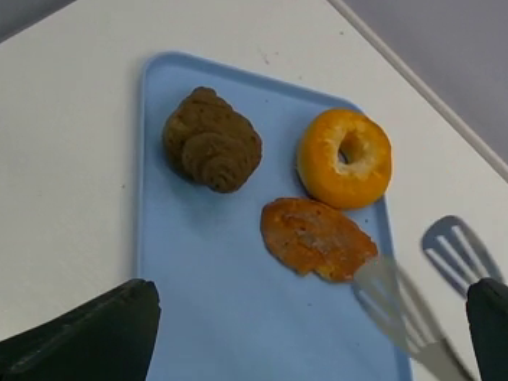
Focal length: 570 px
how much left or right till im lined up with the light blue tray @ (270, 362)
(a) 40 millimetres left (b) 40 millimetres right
(a) 40 millimetres left
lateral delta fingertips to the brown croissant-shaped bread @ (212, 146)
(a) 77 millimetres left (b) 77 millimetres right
(a) 77 millimetres left
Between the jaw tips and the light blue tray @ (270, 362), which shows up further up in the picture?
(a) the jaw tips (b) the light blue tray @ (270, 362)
(a) the jaw tips
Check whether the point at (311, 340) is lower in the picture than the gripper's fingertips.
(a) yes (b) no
(a) yes
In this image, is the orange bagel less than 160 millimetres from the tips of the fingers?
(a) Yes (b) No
(b) No
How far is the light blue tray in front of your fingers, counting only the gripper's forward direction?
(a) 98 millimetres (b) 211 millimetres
(a) 98 millimetres
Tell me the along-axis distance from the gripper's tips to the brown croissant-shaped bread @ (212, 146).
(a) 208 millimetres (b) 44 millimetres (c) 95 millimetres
(a) 208 millimetres
